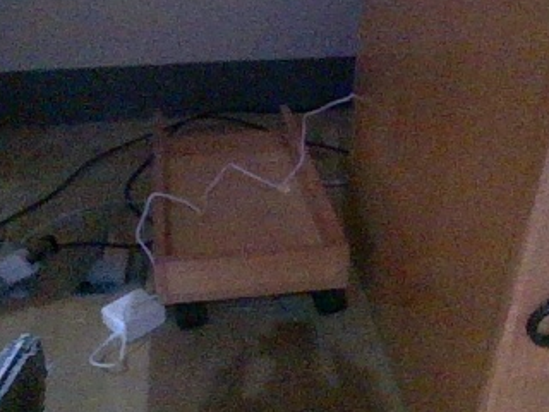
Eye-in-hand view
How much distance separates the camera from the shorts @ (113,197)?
shorts not visible
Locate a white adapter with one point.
(131,315)
